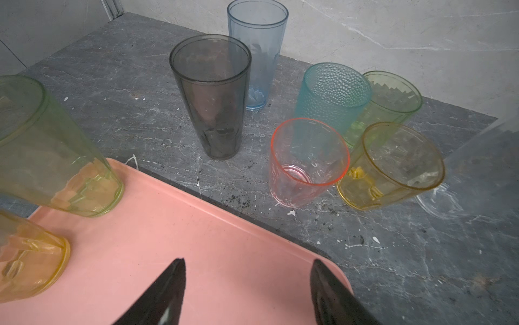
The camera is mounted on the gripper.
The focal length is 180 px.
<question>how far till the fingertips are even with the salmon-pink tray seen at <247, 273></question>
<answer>7.1 centimetres.</answer>
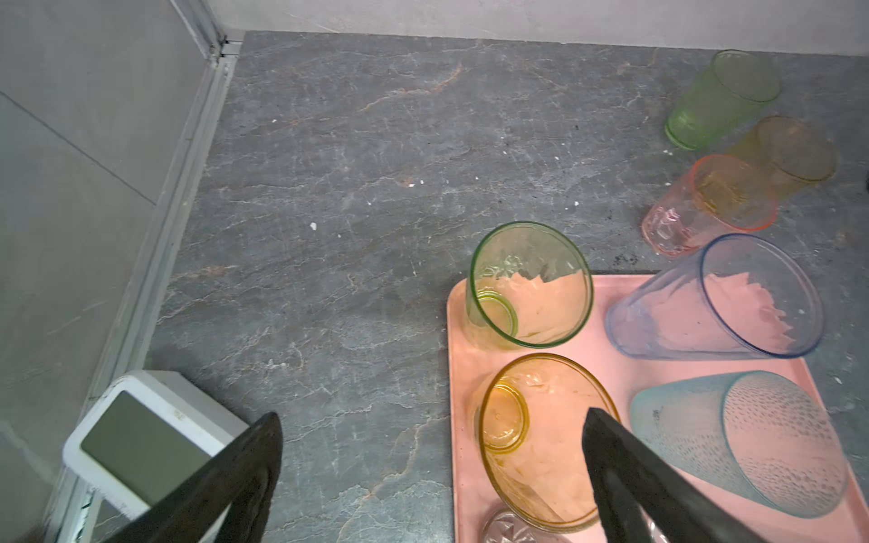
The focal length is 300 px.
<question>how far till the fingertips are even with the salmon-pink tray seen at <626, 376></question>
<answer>16.9 centimetres.</answer>
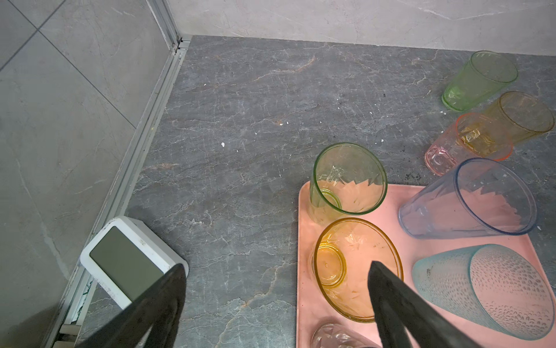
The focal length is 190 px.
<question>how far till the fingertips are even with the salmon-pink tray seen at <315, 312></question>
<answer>10.2 centimetres.</answer>
